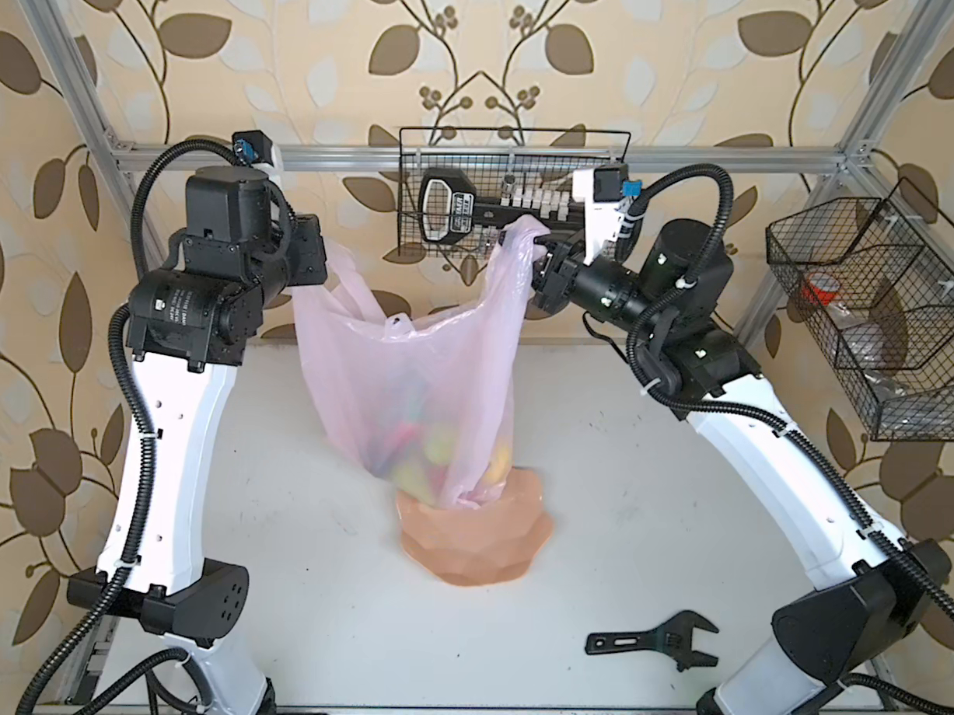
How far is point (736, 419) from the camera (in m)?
0.49
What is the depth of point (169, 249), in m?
0.46
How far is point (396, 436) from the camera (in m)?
0.83
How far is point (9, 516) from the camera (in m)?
0.75
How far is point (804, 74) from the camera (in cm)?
84.6
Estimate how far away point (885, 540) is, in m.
0.43
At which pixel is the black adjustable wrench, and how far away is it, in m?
(675, 634), 0.834 m
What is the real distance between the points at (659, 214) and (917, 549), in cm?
74.1
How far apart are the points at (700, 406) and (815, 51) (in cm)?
66.9
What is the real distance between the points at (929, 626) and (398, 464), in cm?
77.7
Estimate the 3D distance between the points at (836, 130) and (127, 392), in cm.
107.9
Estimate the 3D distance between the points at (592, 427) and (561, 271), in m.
0.58
